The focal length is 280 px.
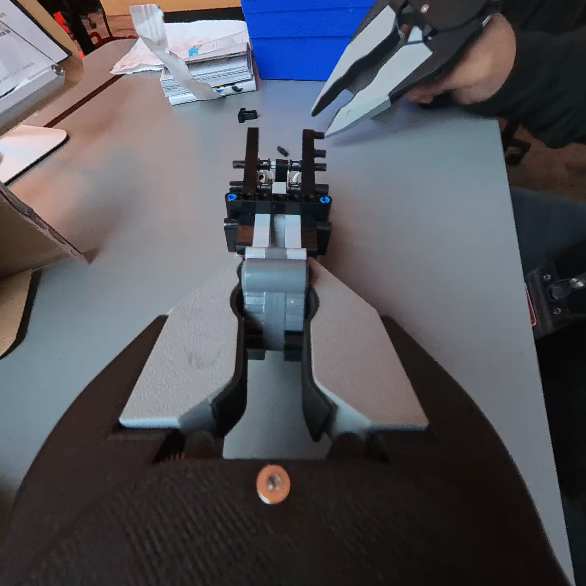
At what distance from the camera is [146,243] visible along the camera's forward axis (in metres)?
0.25

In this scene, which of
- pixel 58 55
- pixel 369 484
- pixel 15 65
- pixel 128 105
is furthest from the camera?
pixel 128 105

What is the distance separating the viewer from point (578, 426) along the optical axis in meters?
0.18

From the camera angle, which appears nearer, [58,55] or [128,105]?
[58,55]

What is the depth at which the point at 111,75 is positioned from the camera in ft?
1.62

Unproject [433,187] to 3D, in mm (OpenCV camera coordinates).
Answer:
(124, -94, 260)

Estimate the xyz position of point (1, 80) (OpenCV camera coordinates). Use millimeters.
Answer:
(-303, -220, 271)

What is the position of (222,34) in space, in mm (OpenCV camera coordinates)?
(-127, -458, 486)

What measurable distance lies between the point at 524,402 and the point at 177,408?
7.09 inches

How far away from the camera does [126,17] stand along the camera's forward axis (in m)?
0.59

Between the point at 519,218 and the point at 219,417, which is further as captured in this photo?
the point at 519,218

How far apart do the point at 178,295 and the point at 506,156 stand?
5.298ft

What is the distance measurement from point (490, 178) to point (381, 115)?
0.12m

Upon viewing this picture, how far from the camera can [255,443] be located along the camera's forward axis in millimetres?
157

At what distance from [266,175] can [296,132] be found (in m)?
0.19

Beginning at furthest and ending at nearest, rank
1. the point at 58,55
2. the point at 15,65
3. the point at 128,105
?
the point at 128,105
the point at 58,55
the point at 15,65

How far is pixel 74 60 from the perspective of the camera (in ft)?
1.12

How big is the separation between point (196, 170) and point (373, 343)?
297mm

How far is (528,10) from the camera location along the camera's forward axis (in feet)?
2.10

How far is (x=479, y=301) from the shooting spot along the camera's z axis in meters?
0.20

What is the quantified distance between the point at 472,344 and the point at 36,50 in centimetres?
52.3

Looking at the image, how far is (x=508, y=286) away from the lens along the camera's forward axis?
200mm
